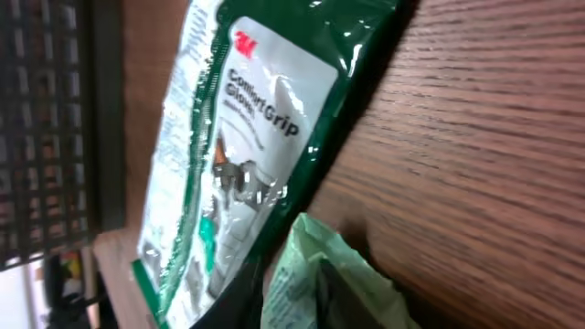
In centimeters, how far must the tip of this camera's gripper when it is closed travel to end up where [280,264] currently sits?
0.8

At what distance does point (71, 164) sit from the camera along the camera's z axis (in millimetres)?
353

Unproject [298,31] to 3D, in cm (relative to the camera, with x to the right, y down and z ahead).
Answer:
(0.3, -4.7, 10.4)

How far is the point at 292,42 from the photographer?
0.106 m

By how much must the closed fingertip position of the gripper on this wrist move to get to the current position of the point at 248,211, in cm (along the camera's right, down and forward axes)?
(-1.8, -1.4, 3.7)

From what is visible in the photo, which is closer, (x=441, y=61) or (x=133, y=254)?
(x=441, y=61)

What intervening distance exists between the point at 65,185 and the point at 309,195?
36.3cm

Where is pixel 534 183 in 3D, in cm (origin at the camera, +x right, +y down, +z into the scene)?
(5.5, 0.4, 6.6)

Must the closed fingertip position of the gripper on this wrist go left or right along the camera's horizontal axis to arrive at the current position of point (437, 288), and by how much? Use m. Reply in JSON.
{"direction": "right", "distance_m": 0.042}

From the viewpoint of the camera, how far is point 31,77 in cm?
30.9

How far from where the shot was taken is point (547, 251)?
0.065m

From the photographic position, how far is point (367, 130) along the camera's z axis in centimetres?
9.9

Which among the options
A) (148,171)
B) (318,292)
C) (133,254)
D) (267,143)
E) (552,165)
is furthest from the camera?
(133,254)

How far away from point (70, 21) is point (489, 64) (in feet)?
1.324

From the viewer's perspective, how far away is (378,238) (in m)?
0.098

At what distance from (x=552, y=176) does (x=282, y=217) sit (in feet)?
0.289

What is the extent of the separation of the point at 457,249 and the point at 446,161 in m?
0.024

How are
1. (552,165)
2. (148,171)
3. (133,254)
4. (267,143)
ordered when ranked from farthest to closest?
(133,254), (148,171), (267,143), (552,165)

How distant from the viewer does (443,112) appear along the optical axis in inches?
3.14

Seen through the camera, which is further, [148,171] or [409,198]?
[148,171]

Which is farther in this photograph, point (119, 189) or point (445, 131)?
point (119, 189)

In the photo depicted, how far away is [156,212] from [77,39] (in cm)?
24.3

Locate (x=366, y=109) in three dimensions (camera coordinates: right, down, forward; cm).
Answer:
(2.5, -1.8, 9.8)

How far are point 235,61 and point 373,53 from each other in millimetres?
62

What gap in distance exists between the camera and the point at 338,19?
95 mm

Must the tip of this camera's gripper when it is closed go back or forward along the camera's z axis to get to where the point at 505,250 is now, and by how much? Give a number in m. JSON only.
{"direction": "back", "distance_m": 0.024}

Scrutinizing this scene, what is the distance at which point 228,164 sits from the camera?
14.7 centimetres
